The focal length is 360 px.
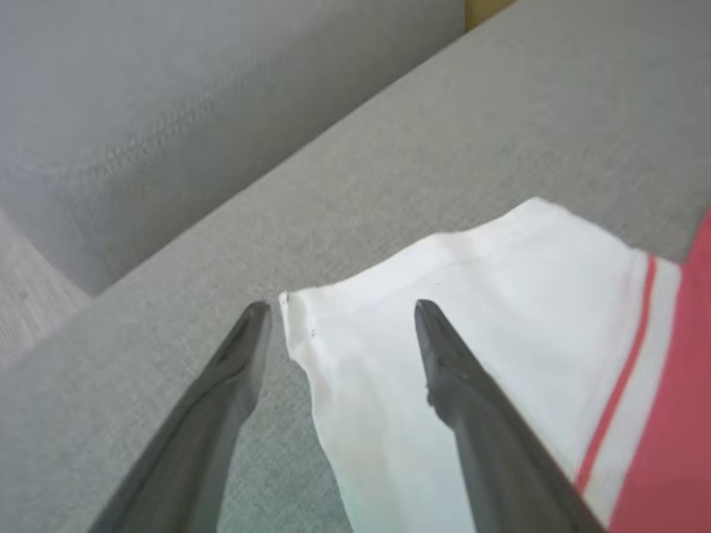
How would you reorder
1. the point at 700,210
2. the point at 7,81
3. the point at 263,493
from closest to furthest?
the point at 263,493
the point at 700,210
the point at 7,81

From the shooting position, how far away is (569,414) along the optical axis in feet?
0.406

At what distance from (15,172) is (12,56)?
0.364 feet

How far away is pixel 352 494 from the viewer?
117 mm

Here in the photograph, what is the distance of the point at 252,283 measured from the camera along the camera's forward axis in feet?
0.543

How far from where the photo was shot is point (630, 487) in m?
0.111

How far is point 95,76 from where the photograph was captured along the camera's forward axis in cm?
27.3

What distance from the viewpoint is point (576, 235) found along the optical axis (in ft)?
0.538

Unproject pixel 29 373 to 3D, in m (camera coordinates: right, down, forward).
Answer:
(-0.151, 0.050, 0.155)

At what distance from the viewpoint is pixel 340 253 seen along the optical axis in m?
0.170

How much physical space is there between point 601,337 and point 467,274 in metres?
0.054

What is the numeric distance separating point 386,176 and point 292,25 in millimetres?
227

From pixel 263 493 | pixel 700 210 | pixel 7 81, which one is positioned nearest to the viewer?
pixel 263 493

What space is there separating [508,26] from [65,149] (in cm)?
34.4

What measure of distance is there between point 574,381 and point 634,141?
0.477 ft

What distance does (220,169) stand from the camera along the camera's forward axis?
0.312 metres

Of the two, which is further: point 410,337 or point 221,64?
point 221,64

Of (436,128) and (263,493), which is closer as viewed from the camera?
(263,493)

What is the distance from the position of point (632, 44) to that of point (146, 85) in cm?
35.5

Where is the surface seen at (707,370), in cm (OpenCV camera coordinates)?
(12.4, 3.7, 12.5)

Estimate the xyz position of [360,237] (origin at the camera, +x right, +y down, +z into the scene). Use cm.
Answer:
(0.2, -1.3, 17.4)

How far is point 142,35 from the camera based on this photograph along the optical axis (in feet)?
0.957

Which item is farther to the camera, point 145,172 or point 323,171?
point 145,172
